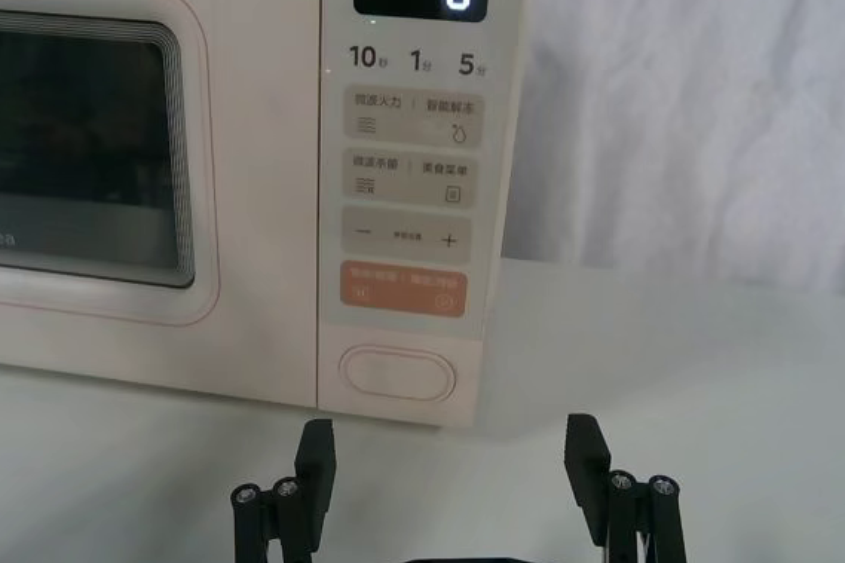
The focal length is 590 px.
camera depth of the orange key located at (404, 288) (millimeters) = 270
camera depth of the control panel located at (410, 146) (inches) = 10
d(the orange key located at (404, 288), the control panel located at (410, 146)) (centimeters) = 7
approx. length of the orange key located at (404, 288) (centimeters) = 6
